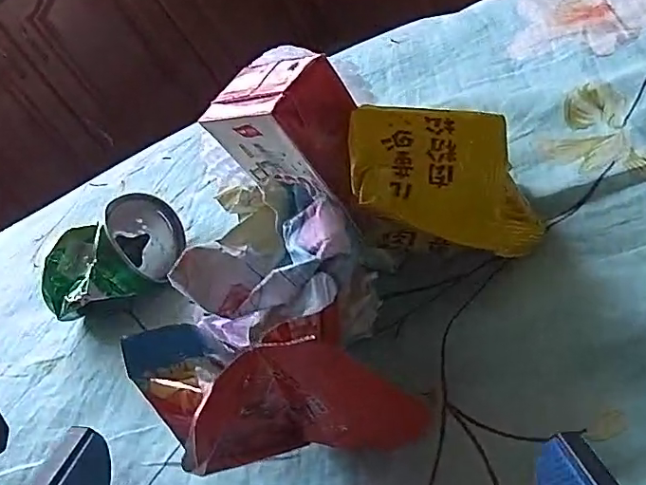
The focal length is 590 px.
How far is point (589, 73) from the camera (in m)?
0.231
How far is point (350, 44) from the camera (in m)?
1.534
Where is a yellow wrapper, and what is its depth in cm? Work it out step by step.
Position in the image: (435, 172)
Edge pixels: (443, 238), (450, 110)
Span in the image = √((450 − 443)² + (238 − 110)²) = 128 px
Real span ≈ 4.1 cm
Distance = focal length × real span / span in the image = 590 × 4.1 / 128 = 18.9 cm
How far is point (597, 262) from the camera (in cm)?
16.9
